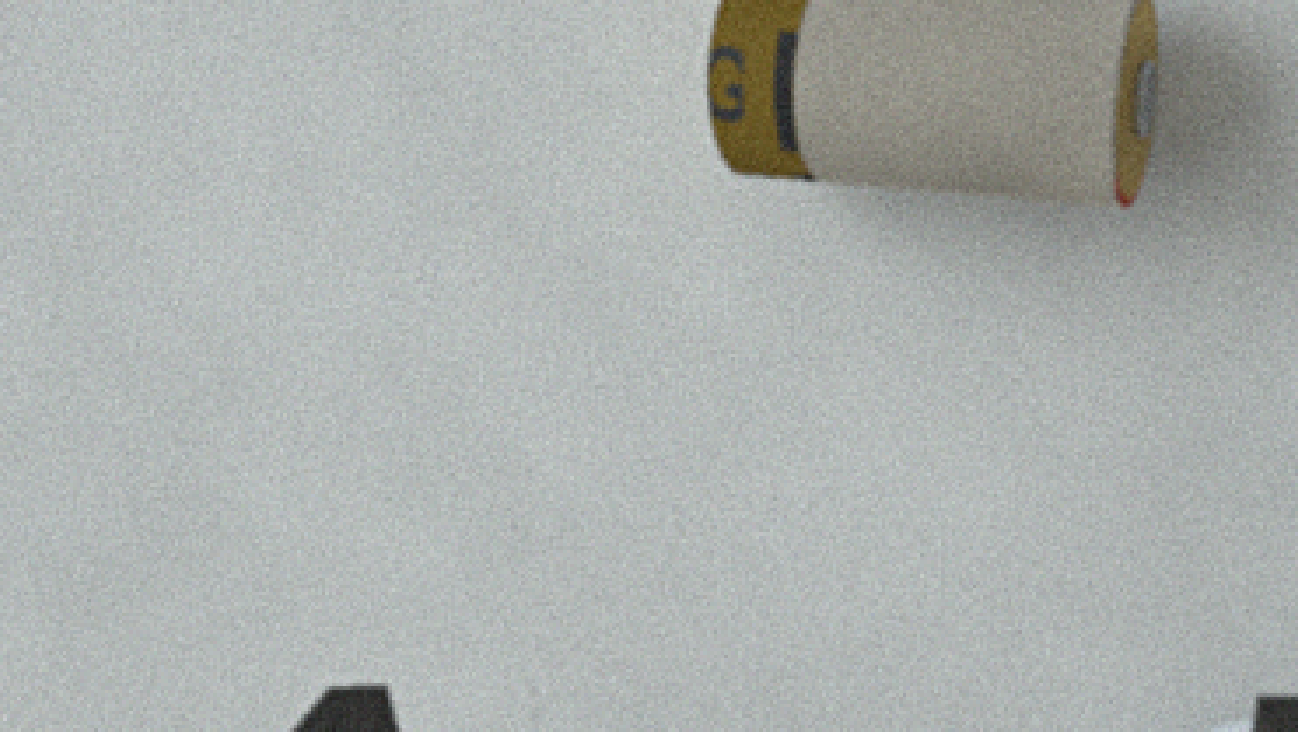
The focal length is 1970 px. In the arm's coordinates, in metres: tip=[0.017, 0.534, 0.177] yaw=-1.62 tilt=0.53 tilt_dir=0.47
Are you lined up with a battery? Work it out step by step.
Battery: at (935, 82)
Spot straight below the gripper: (1133, 393)
Gap right in the image ≈ -0.019 m
Gap up in the image ≈ 0.040 m
Image right, in the arm's axes = (cos(yaw), sin(yaw)) = (cos(-1.62), sin(-1.62)) = (-0.049, -0.999)
Image up, in the arm's axes = (-sin(yaw), cos(yaw)) = (0.999, -0.049)
Move = gap right × image right + gap up × image up = -0.019 × (-0.049, -0.999) + 0.040 × (0.999, -0.049) = (0.041, 0.017) m
Goal = tip + move = (0.017, 0.534) + (0.041, 0.017) = (0.058, 0.551) m
Length of the move = √(0.041² + 0.017²) = 0.044 m
Lined up (within 0.02 m)? 0.044 ≥ 0.02, so no
